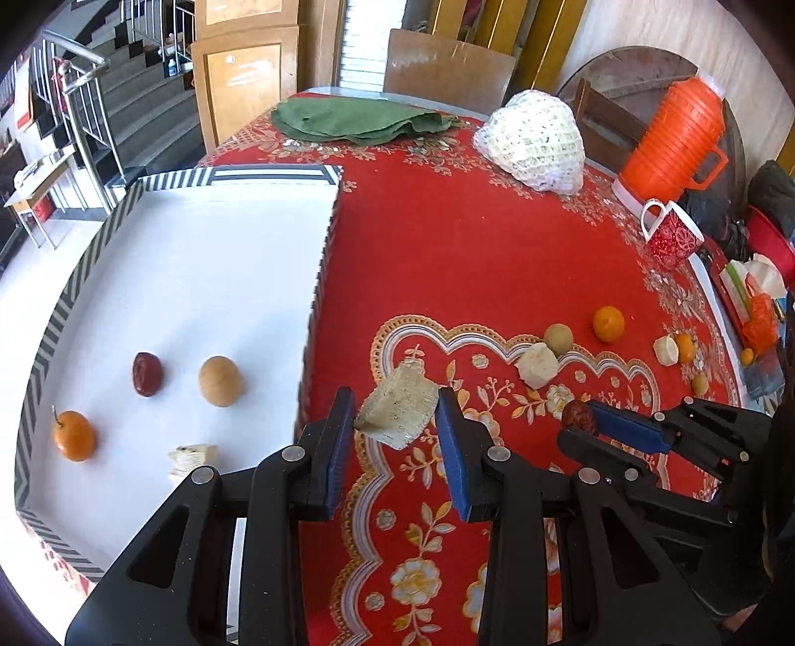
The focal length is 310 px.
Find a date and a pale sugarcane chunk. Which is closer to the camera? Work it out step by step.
Date: pixel (147, 373), depth ≈ 13.9 cm
Pale sugarcane chunk: pixel (400, 415), depth ≈ 10.7 cm
Comparison: 10.7 < 13.9
Answer: pale sugarcane chunk
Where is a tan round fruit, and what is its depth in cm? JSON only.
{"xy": [219, 381], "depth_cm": 14.3}
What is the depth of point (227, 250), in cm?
21.3
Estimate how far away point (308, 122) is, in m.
0.34
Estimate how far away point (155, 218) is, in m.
0.22
